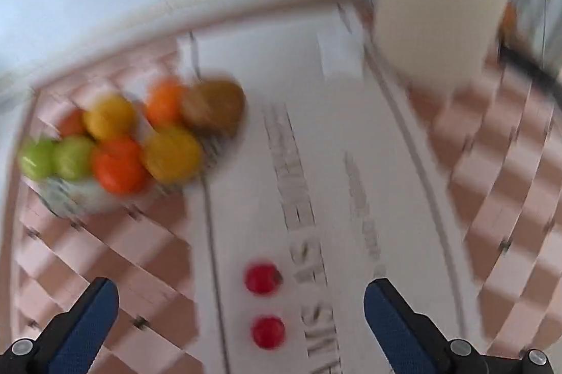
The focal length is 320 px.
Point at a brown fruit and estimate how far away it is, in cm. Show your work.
Position in the image: (212, 105)
Edges: (181, 99), (243, 110)
Span in the image = sqrt((243 - 181)^2 + (110 - 99)^2) = 63 px
Actual span ≈ 6.0 cm
Depth = focal length * actual span / span in the image = 320 * 6.0 / 63 = 30.5 cm
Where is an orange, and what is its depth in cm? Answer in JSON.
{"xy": [119, 169], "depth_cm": 30.2}
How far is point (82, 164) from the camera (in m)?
0.32
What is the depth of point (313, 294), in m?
0.27
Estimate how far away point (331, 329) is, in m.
0.26
